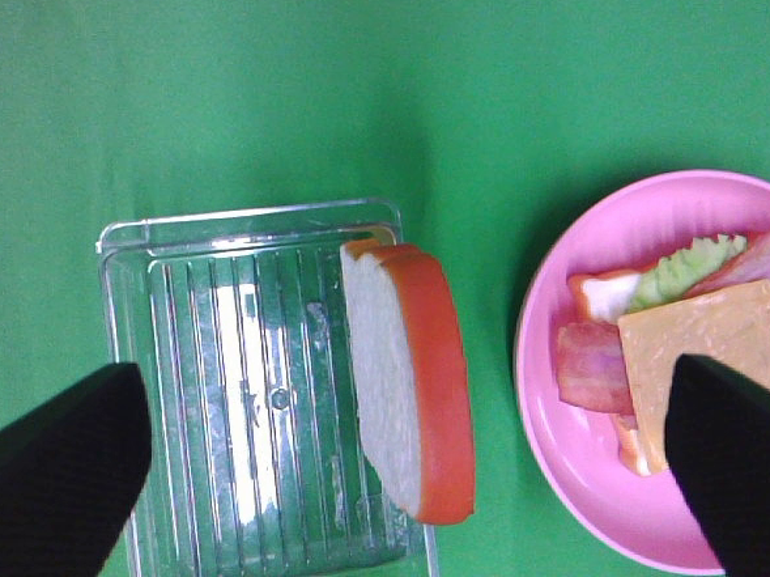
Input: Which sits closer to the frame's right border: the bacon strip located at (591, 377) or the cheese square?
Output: the cheese square
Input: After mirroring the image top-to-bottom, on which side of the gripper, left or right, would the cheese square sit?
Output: right
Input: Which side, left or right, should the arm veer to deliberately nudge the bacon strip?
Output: right
